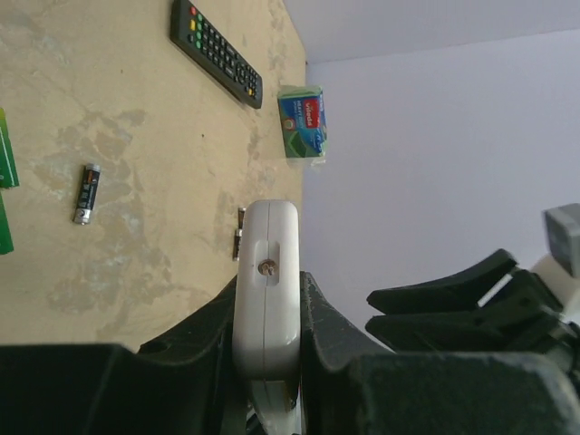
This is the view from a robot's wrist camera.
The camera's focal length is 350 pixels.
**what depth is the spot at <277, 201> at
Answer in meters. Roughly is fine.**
About 0.11 meters.

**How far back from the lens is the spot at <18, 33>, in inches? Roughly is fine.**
Close to 8 inches.

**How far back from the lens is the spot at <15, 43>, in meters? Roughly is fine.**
Close to 0.20 meters.

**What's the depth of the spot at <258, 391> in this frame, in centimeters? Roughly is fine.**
Its depth is about 9 centimeters.

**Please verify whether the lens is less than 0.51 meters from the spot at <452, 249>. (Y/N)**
N

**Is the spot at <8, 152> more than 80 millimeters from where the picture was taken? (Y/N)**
Y

